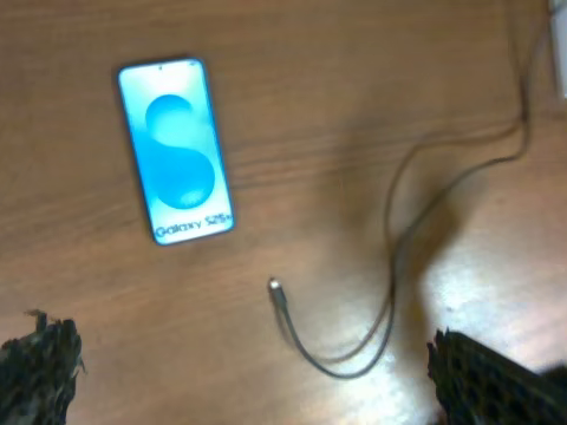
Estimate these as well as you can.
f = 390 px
What distance separates the spot at (204, 306) from the camera (centimeters)?
Answer:
about 36.1 cm
Work out whether the spot at (464, 200) or the spot at (227, 110) is the more distant one.
Answer:
the spot at (464, 200)
The spot at (266, 293) further away than the spot at (59, 133)? Return a boolean.
Answer:
true
Give the depth of the spot at (273, 144) relative to the camera. (Unit: centimeters)
Answer:
about 37.2 cm
How far from the spot at (227, 110) is the spot at (204, 306) (centimeters)?
Answer:
about 18.6 cm
Depth of the spot at (182, 378) from the viewer (centimeters)?
Answer:
about 35.9 cm
The spot at (464, 200) from the spot at (59, 133), distance (centimeters)?
Answer:
about 41.9 cm
